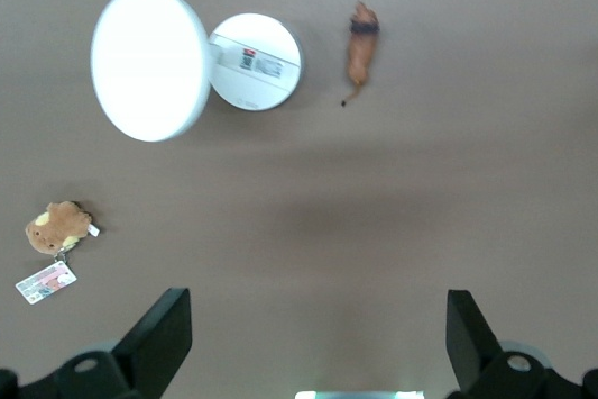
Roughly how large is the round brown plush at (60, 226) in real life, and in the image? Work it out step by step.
True span ≈ 7.9 cm
Edge pixels: (35, 249), (80, 208)
Span in the image = √((80 - 35)² + (249 - 208)²) = 61 px
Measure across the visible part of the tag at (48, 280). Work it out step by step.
True span ≈ 8.0 cm
Edge pixels: (23, 295), (69, 269)
Span in the image = √((69 - 23)² + (295 - 269)²) = 53 px
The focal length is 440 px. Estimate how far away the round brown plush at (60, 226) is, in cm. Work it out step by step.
Depth = focal length · true span / span in the image = 440 · 7.9 / 61 = 57.0 cm
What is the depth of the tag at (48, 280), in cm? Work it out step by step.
Depth = focal length · true span / span in the image = 440 · 8.0 / 53 = 66.4 cm
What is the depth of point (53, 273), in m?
0.629
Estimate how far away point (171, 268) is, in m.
0.630
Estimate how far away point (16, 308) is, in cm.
64.7
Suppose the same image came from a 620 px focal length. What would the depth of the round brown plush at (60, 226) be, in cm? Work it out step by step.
Depth = focal length · true span / span in the image = 620 · 7.9 / 61 = 80.3 cm
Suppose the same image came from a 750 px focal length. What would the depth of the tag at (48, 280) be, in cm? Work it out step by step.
Depth = focal length · true span / span in the image = 750 · 8.0 / 53 = 113.2 cm
